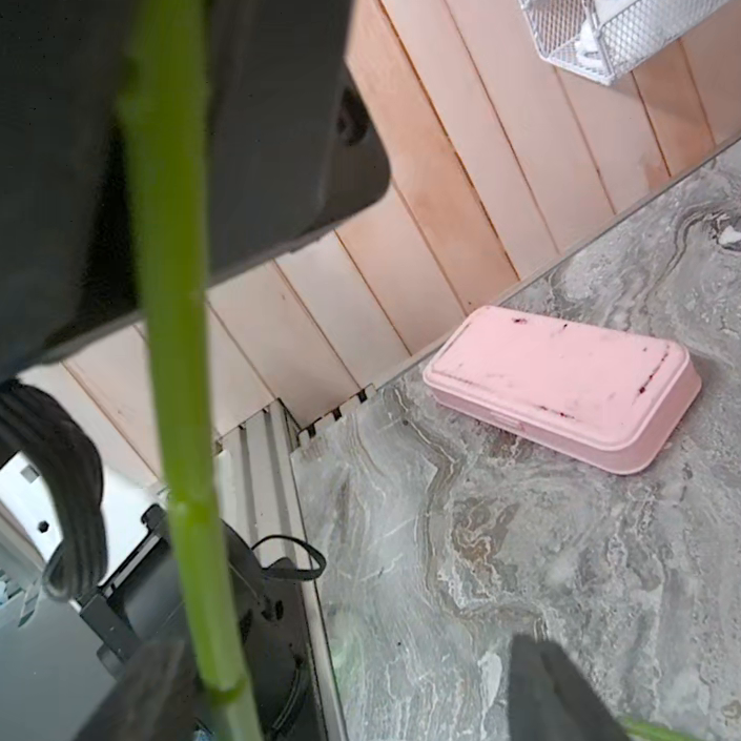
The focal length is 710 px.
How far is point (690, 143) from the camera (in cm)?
72.0
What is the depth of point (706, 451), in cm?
42.3
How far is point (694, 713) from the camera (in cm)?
32.3
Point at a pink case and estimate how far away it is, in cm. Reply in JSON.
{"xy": [588, 390], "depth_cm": 46.9}
